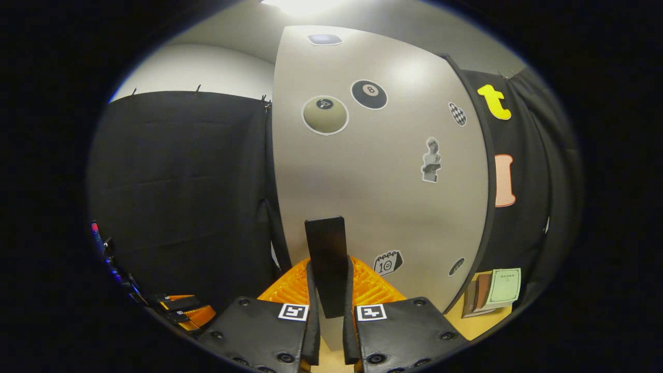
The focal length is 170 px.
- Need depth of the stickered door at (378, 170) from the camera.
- Looks like 149 millimeters.
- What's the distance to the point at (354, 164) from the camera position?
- Depth: 146 millimeters.
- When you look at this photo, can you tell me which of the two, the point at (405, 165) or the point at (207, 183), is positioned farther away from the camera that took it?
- It would be the point at (207, 183).
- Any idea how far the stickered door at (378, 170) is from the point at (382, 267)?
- They're about 113 millimeters apart.
